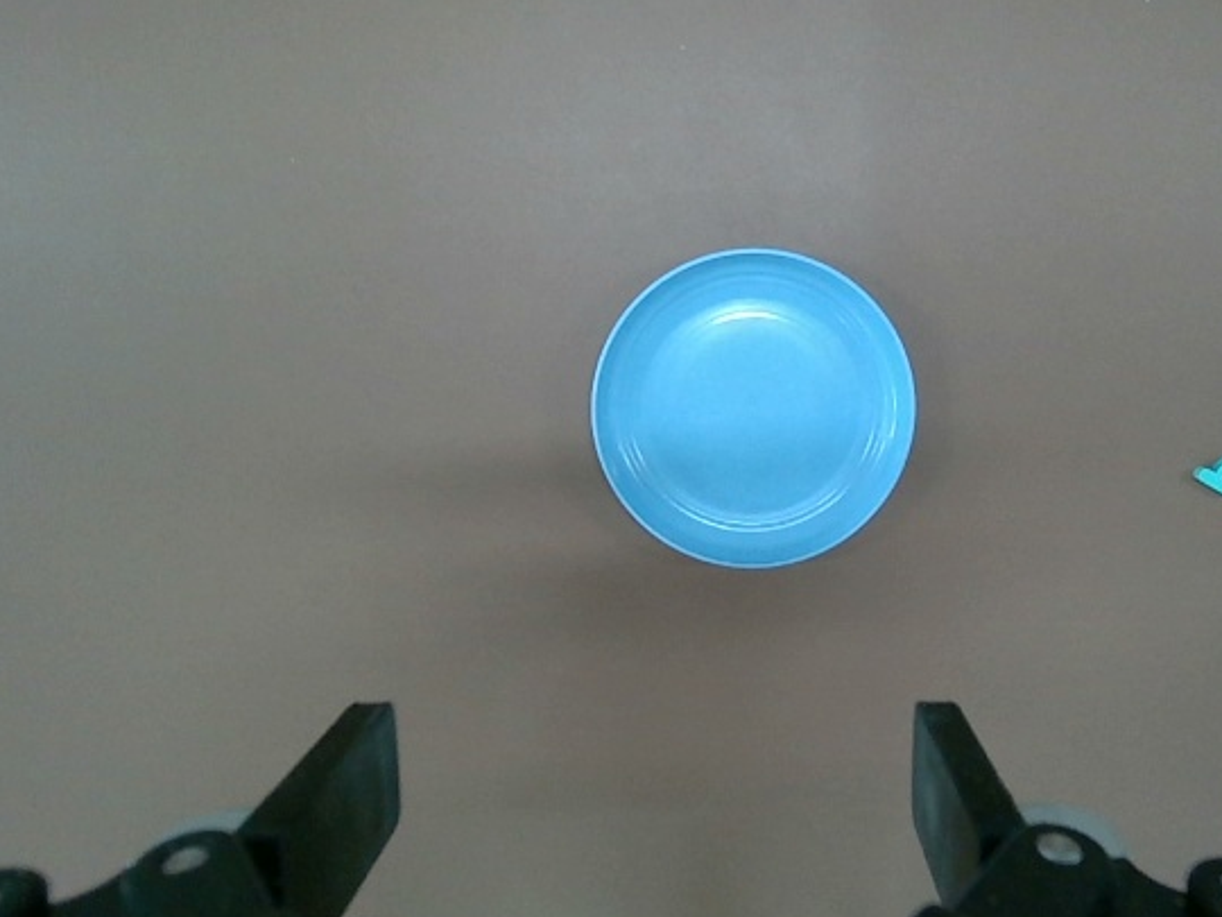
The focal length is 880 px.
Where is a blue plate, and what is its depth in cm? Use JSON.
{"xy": [754, 404], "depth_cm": 55.3}
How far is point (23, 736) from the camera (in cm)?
57.8
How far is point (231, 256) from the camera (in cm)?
54.1
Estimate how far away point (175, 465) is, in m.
0.56
